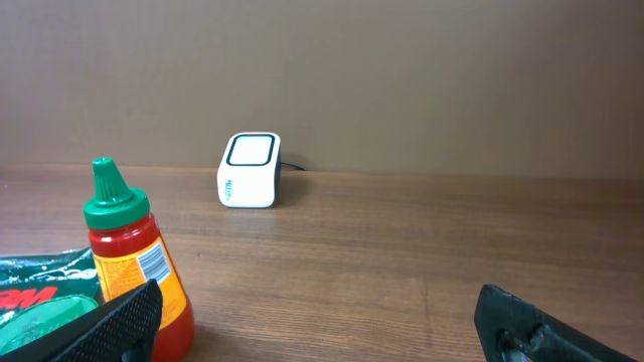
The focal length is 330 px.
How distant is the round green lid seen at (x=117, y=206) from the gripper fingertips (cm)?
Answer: 18.6 centimetres
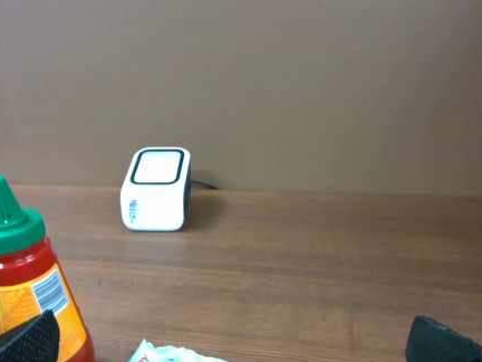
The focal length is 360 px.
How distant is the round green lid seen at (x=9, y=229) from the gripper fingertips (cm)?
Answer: 18.6 centimetres
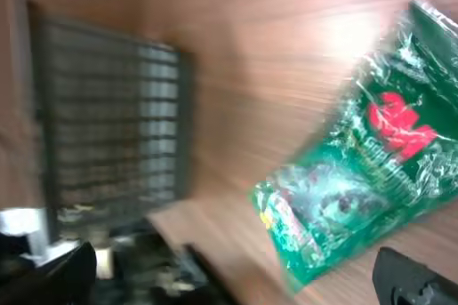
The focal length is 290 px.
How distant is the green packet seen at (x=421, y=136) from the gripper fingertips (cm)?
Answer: 21.7 centimetres
